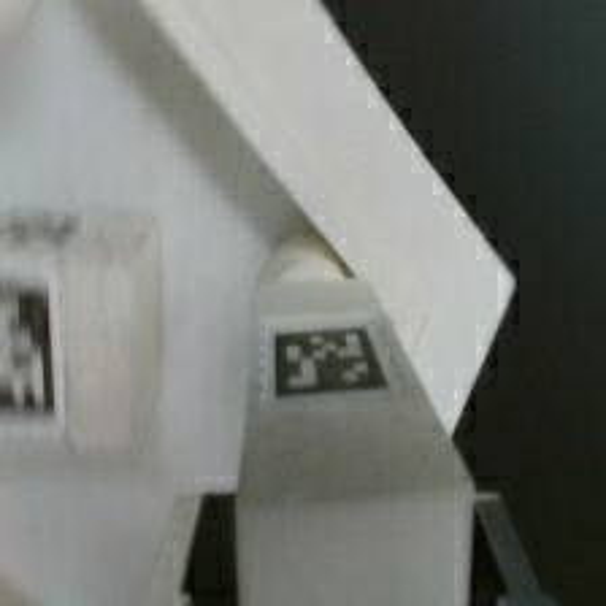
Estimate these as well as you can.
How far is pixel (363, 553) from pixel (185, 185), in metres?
0.099 metres.
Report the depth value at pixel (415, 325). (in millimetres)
126 millimetres.
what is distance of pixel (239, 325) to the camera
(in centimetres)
14.6 centimetres.
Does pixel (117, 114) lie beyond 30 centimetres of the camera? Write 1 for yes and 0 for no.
0
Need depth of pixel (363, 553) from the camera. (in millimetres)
60 millimetres.
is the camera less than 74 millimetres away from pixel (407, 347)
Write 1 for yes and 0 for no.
0
